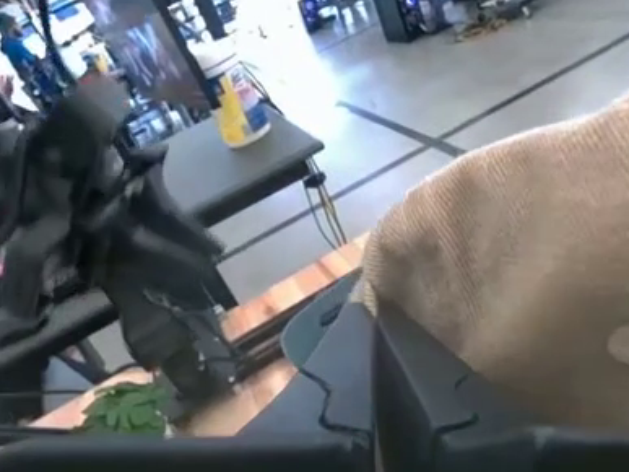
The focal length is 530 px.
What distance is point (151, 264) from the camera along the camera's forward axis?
33.8 cm

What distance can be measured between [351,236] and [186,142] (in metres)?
1.368

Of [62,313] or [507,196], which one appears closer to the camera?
[507,196]

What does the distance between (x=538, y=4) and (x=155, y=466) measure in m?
5.121

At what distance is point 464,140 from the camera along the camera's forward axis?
295.6cm

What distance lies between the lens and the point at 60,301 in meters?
1.058

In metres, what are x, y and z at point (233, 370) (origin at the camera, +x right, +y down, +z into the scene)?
(-0.117, 0.193, 0.760)

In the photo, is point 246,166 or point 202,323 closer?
point 202,323

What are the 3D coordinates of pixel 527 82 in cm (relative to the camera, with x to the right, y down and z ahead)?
(132.1, -95.2, 325.0)

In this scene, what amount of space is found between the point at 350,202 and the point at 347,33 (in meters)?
3.491

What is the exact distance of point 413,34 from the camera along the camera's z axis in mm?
4939

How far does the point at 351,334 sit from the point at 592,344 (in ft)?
0.145

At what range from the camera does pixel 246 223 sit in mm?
3085

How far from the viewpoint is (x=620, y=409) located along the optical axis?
0.098m

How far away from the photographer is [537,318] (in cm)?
9.5

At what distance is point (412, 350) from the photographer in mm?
82

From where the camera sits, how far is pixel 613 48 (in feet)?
10.439

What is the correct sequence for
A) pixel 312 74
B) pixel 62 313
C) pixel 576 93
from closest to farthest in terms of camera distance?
pixel 62 313, pixel 576 93, pixel 312 74

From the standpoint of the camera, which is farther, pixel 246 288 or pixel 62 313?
pixel 246 288

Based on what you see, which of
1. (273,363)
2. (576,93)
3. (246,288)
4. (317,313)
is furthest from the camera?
(576,93)

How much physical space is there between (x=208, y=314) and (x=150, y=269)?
499 millimetres

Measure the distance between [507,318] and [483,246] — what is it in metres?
0.014

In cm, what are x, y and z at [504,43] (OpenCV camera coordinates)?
(143.5, -145.2, 395.6)
